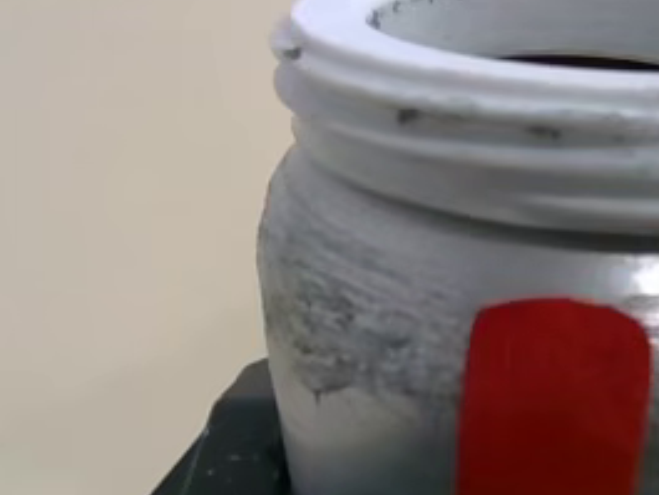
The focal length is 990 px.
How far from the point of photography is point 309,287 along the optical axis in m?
0.060

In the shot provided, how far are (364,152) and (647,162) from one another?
0.63 inches

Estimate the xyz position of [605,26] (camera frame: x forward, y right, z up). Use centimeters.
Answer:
(7.3, 2.1, 1.7)

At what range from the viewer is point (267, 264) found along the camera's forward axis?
0.065 metres

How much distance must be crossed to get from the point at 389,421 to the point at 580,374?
12 mm

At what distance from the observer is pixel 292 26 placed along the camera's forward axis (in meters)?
0.062

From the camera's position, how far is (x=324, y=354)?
0.197 feet

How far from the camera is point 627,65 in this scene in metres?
0.073

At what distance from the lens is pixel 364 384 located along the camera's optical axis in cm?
5.8

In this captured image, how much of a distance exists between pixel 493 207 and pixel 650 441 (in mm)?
16

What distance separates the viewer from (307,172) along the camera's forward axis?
6.2cm

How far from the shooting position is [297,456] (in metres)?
0.066

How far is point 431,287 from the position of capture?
2.18 inches

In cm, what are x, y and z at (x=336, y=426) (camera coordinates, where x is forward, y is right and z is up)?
(6.1, 0.1, -1.1)

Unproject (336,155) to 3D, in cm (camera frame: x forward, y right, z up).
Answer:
(5.9, 0.1, 0.5)

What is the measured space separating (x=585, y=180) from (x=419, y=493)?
2.1cm
